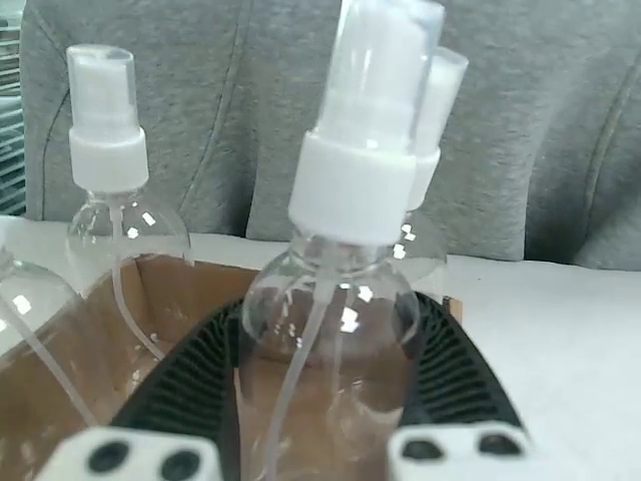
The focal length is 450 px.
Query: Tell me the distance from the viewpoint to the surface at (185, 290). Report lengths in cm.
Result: about 20.2 cm
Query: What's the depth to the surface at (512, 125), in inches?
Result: about 10.4 in
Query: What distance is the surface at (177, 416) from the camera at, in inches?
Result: about 3.4 in
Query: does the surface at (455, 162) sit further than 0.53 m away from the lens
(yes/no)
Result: no
